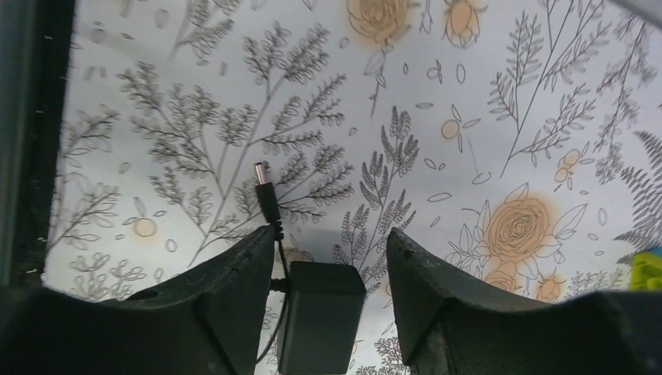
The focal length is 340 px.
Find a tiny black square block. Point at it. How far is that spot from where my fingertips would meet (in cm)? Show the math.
Where the fingertips would meet: pixel (327, 233), depth ≈ 14.9 cm
Tiny black square block: pixel (320, 312), depth ≈ 15.0 cm
Ahead = object depth − fingertip depth = 15.0 − 14.9 = 0.1 cm
Right of the fingertips ≈ -0.3 cm
Down from the fingertips ≈ 3.6 cm
Distance = √(ahead² + right² + down²) = √(0.1² + (-0.3)² + 3.6²) = 3.6 cm
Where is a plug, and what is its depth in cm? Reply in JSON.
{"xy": [265, 191], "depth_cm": 15.3}
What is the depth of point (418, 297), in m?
0.093
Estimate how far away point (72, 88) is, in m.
0.127
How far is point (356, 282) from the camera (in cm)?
15.6
